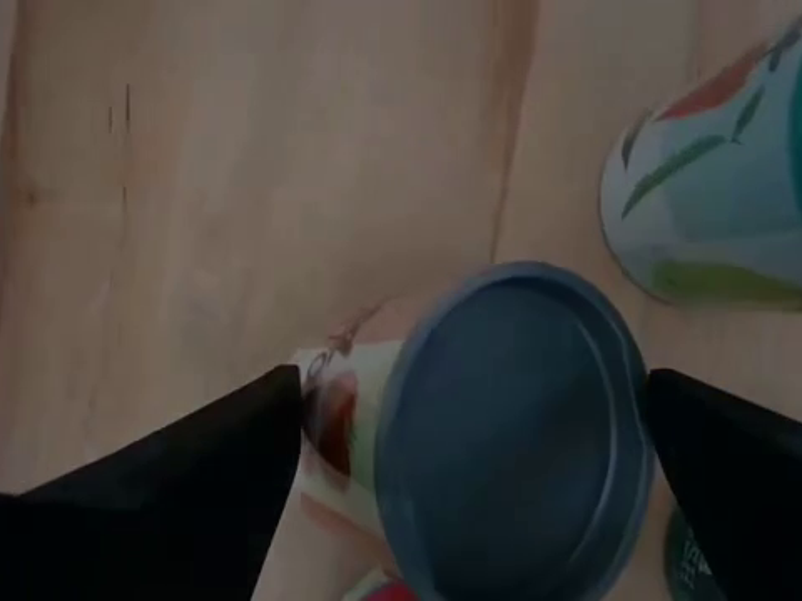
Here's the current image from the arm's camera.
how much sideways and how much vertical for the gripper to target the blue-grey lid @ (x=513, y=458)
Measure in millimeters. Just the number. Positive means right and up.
[4, -6]
